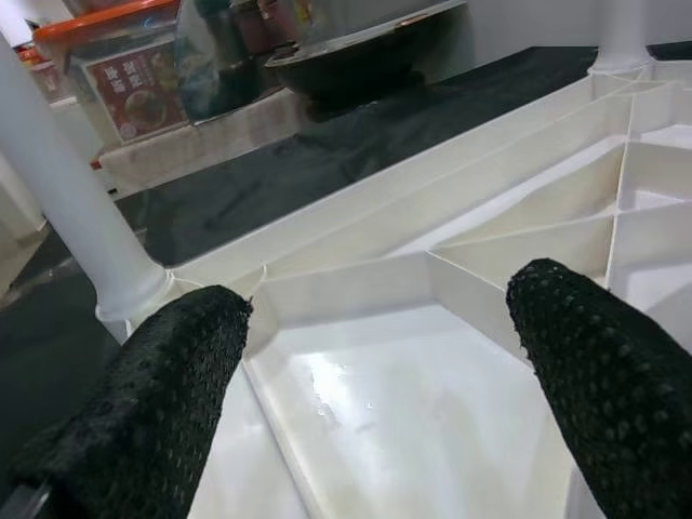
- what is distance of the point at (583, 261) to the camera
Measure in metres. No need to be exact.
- Maybe 0.21 m.
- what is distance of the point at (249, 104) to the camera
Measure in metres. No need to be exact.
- Maybe 1.09 m.
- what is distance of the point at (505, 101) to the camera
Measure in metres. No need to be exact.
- Maybe 0.51 m.
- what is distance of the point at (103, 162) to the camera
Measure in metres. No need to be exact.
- Maybe 1.00 m.
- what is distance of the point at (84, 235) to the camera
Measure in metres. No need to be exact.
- Maybe 0.23 m.
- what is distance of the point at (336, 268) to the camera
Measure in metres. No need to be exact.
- Maybe 0.23 m.
